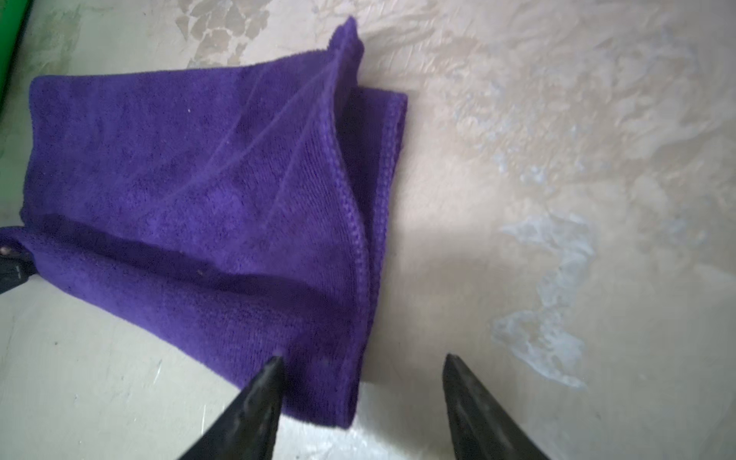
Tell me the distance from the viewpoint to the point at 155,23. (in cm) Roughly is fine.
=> 20
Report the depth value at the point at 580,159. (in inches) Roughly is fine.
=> 4
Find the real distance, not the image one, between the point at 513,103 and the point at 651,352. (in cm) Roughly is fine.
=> 10
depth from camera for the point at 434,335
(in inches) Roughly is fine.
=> 4
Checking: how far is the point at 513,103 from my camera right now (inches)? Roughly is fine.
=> 4
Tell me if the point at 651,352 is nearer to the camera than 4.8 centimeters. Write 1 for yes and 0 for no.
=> 0
